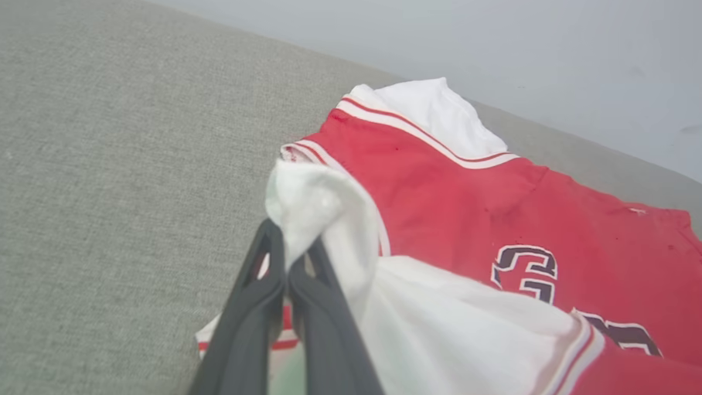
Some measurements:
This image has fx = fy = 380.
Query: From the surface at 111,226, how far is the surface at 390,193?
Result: 17.2 cm
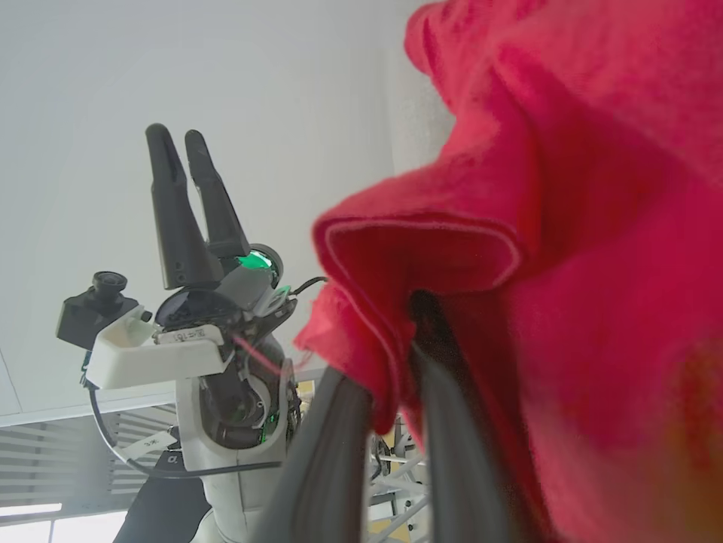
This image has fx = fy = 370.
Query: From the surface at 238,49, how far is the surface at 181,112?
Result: 15.1 cm
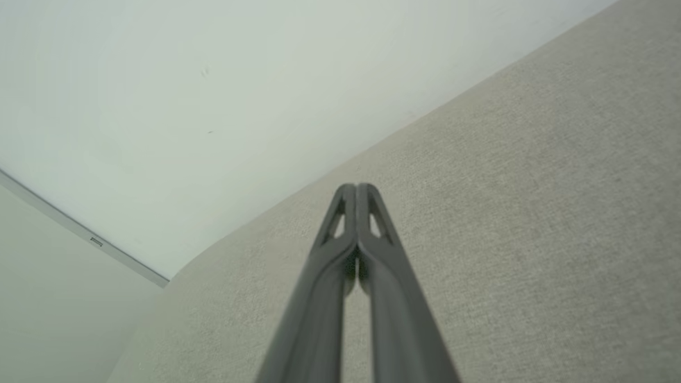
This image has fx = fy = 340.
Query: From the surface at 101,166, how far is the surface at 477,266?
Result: 96.1 cm
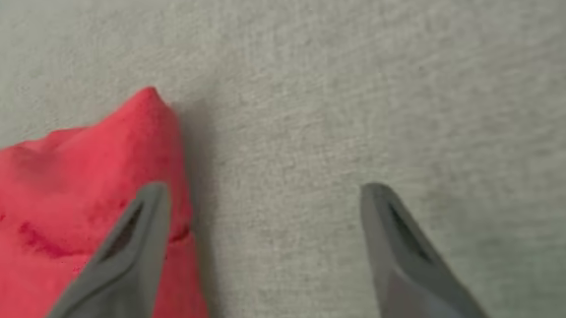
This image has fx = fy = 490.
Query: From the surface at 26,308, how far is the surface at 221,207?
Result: 8.6 cm
